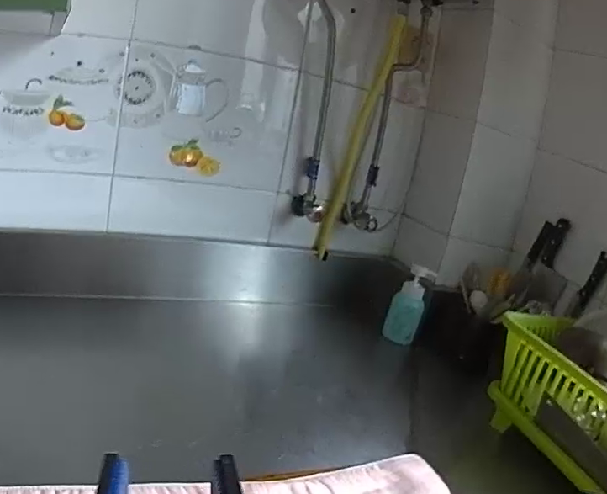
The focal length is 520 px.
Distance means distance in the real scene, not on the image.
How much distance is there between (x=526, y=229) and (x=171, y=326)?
0.826m

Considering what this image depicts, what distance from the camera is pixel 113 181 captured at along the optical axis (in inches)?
34.77

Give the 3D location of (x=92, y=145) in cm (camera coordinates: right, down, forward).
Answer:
(-35.8, -18.9, 84.6)

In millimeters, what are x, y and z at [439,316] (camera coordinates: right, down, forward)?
(293, 137, 1077)

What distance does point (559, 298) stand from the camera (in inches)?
41.24

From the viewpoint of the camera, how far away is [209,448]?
22.21 inches

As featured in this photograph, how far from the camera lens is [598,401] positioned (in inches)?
25.01

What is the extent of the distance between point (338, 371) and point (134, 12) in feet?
2.321

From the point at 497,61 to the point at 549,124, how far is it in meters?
0.210

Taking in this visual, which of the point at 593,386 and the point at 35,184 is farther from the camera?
the point at 35,184

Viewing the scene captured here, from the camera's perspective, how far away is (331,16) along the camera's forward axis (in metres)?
0.970

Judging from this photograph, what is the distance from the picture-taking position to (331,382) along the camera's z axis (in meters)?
0.810

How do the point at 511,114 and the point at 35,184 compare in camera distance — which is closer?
the point at 35,184

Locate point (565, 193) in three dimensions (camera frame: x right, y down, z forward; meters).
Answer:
(0.592, -0.138, 1.054)

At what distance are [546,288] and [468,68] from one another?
48.9 cm

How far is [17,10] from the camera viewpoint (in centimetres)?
47.8

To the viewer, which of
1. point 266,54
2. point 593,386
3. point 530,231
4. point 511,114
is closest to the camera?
point 593,386

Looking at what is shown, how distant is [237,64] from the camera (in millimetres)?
922

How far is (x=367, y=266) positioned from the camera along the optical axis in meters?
1.175

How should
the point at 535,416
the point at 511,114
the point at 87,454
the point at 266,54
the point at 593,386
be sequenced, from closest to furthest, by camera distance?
the point at 87,454 → the point at 593,386 → the point at 535,416 → the point at 266,54 → the point at 511,114

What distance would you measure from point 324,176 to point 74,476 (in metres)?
0.774

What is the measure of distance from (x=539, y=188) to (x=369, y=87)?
45.5 centimetres
